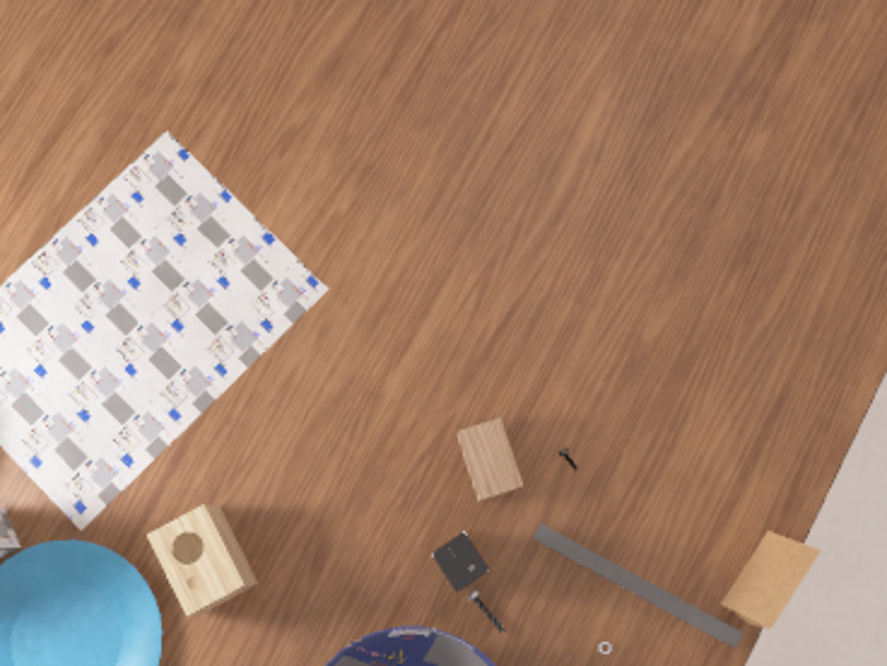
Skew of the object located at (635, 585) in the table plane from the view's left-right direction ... 28 degrees
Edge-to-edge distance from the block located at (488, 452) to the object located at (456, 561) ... 3 cm
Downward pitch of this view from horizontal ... 79 degrees
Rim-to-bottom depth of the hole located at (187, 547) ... 2 cm
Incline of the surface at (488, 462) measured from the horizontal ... 0 degrees
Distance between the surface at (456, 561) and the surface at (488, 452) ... 11 cm
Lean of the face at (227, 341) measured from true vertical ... 90 degrees
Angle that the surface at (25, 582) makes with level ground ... 20 degrees
